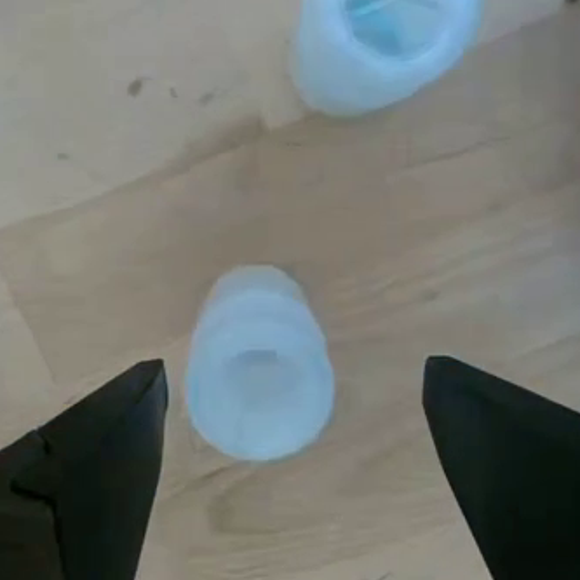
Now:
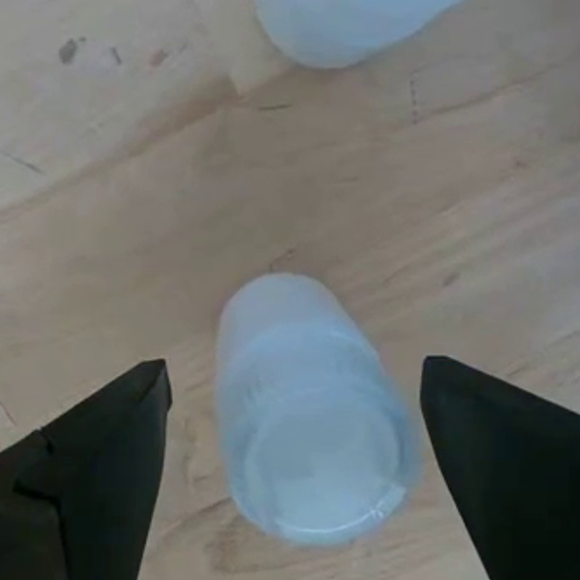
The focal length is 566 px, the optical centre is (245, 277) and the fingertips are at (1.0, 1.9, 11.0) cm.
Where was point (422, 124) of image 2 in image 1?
[414, 168]
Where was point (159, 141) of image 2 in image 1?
[201, 163]
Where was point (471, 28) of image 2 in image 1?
[459, 95]
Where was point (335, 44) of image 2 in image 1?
[344, 101]
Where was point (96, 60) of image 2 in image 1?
[157, 95]
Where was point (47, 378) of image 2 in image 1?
[89, 349]
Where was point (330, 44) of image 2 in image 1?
[340, 101]
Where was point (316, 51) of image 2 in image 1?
[329, 104]
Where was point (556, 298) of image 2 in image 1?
[521, 321]
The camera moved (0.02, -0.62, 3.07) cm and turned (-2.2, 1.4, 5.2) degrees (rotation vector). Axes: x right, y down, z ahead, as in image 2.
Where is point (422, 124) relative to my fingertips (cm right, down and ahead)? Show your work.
In image 1: (414, 168)
Lens distortion: small
Corrected for the turn = (414, 168) rotated by (2.2, -1.4, -5.2) degrees = (389, 132)
Disparity in x = 389 − 422 = -33 px
Pixels from centre = 389 − 245 = 144 px
Depth = (focal length × move right − pixels from centre × move ahead) / disparity = (566 × 0.02 − 144 × 3.07) / (-33) = (11.32 − 442.08) / (-33) = -430.76 / (-33) = 13.1 cm
Right of the camera = (x − centre x) × depth / focal length = (422 − 245) × 13.1 / 566 = 4.1 cm
Down from the camera = (y − centre y) × depth / focal length = (124 − 277) × 13.1 / 566 = -3.5 cm
Offset = (right, down, depth) − fingertips = (4.1, -3.5, 13.1) − (1.0, 1.9, 11.0) = (3.1, -5.4, 2.1) cm
Between the fingers? no
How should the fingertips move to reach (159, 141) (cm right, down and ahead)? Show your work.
In image 1: (201, 163)
Lens distortion: small
Corrected for the turn = (201, 163) rotated by (2.2, -1.4, -5.2) degrees = (175, 145)
Disparity in x = 175 − 159 = 16 px
Pixels from centre = 175 − 245 = -70 px
Depth = (focal length × move right − pixels from centre × move ahead) / disparity = (566 × 0.02 − (-70) × 3.07) / 16 = (11.32 − (-214.9)) / 16 = 226.22 / 16 = 14.1 cm
Right of the camera = (x − centre x) × depth / focal length = (159 − 245) × 14.1 / 566 = -2.1 cm
Down from the camera = (y − centre y) × depth / focal length = (141 − 277) × 14.1 / 566 = -3.4 cm
Offset = (right, down, depth) − fingertips = (-2.1, -3.4, 14.1) − (1.0, 1.9, 11.0) = (-3.1, -5.3, 3.1) cm
Between the fingers? no
